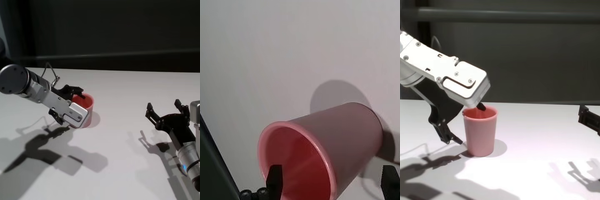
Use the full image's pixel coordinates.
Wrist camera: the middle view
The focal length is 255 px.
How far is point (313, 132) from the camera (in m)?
0.150
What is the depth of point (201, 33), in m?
0.348
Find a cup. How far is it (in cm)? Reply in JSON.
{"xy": [337, 144], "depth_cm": 15.5}
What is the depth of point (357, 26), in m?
0.200
